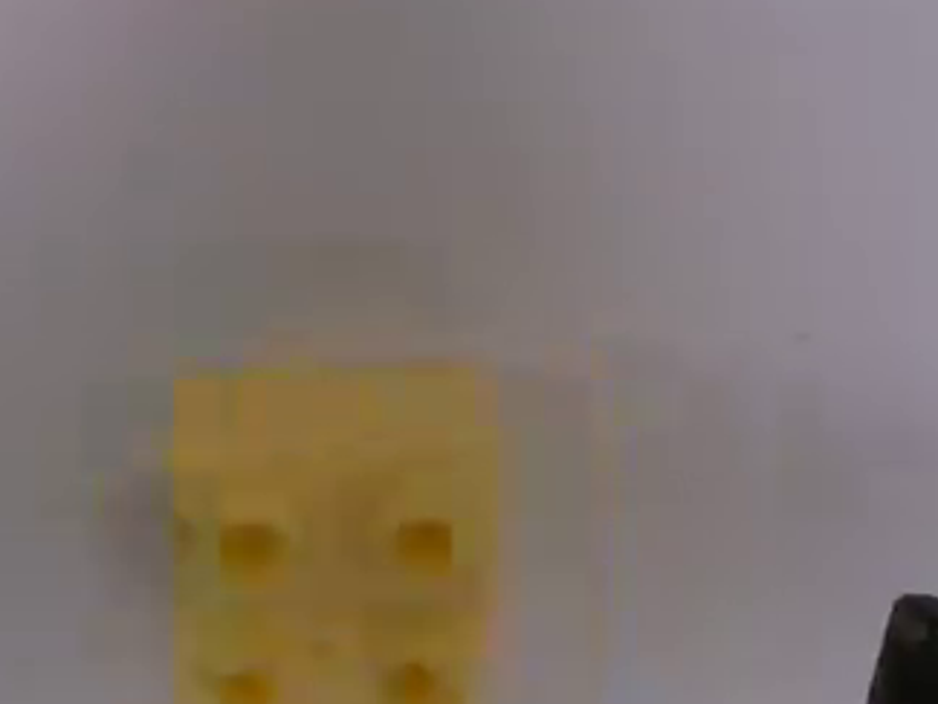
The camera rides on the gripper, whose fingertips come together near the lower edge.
> In gripper-forward terms, how far away is the small yellow block from the tips, in centimetres?
The along-axis distance from the fingertips to the small yellow block works out to 1.1 cm.
> up or down, gripper frame, gripper line to the small yellow block, how far
I need it in centimetres.
In the wrist view, the vertical jog that puts the tool tip in line with the small yellow block is 0.2 cm up.
